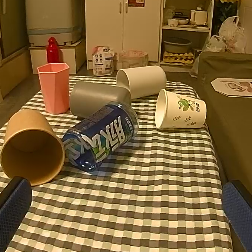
[request] How broad is the leaf-printed paper cup at [181, 110]?
[reply] To grasp the leaf-printed paper cup at [181, 110], the gripper must open about 6.1 centimeters.
[request] Which has the lower depth value, the blue drink can at [102, 139] or the white cup at [143, 81]?
[reply] Of the blue drink can at [102, 139] and the white cup at [143, 81], the one in front from the camera's view is the blue drink can.
